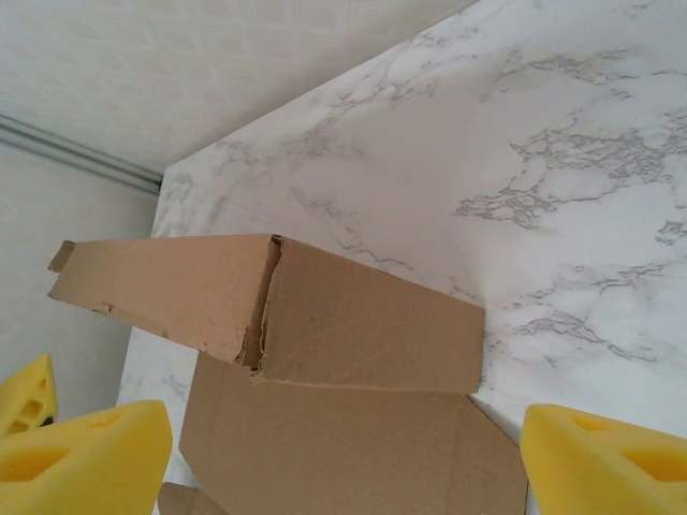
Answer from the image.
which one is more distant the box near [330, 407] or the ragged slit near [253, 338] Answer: The box.
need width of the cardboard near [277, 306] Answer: 0.050 metres.
